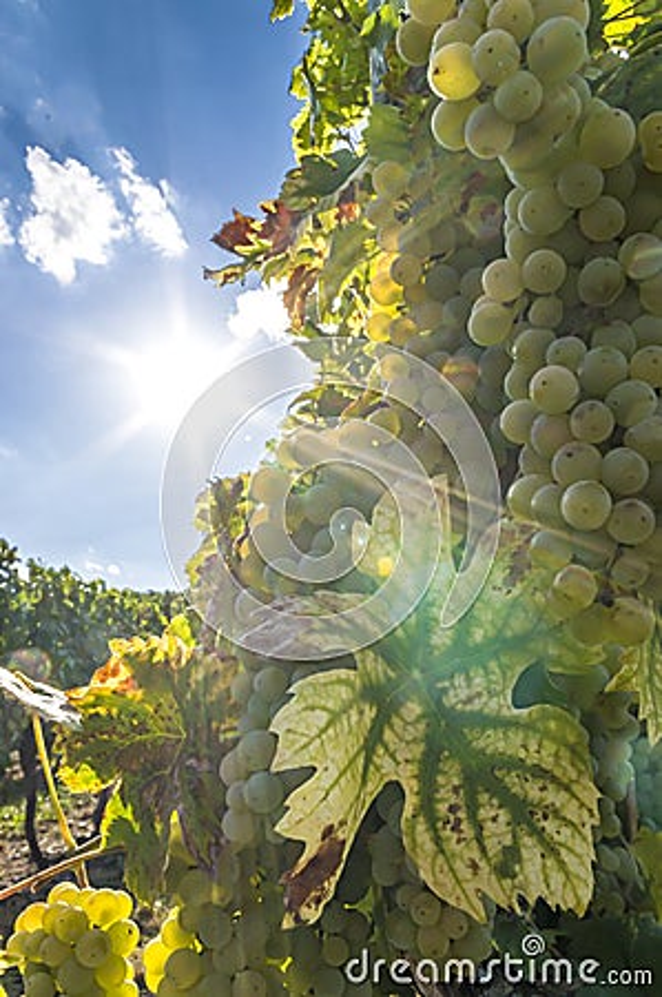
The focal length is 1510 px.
**Question:** How far away does the green foliage at (446, 761) sit from the point where this was shot? Reply in plain English.
**Answer:** It's roughly 15.9 inches from the lens.

**Question:** Determine whether the spot at (492, 240) or the green grape at (556, 49) is closer to the camera. Reply in plain English.
**Answer:** The closer one is the green grape at (556, 49).

**Question:** How far is the spot at (317, 187) from me, looking through this camera? Reply in plain English.
**Answer:** Estimated at 21.1 inches.

**Question:** Give an estimate of the distance between the green grape at (556, 49) and the spot at (271, 845). Reply in plain English.
**Answer:** Roughly 9.1 inches.

**Question:** Depth estimate for the spot at (242, 617), please. Reply in plain English.
**Answer:** Close to 17.4 inches.

**Question:** Say the depth of the spot at (271, 845). Reply in plain English.
**Answer:** Roughly 17.0 inches from the viewpoint.

**Question:** how far away is the green foliage at (446, 761) from the spot at (492, 240)
Reply in plain English.
**Answer:** That's roughly 5.9 inches.

